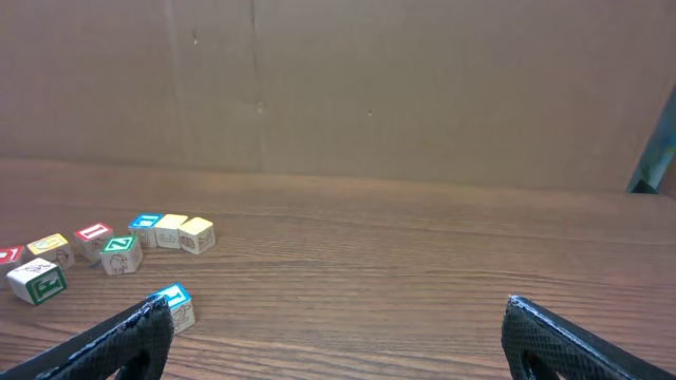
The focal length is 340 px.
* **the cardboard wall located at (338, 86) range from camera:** 22 inches
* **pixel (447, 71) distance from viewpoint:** 21 inches
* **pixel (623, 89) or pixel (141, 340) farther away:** pixel (623, 89)
